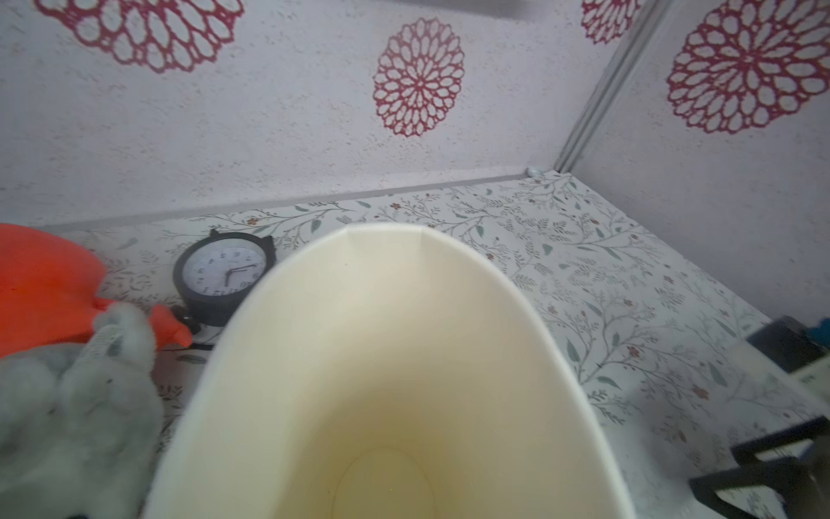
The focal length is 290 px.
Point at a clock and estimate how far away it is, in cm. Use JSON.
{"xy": [225, 273], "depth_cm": 32.3}
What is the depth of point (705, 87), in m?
0.526
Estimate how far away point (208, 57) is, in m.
0.349
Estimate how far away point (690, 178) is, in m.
0.566
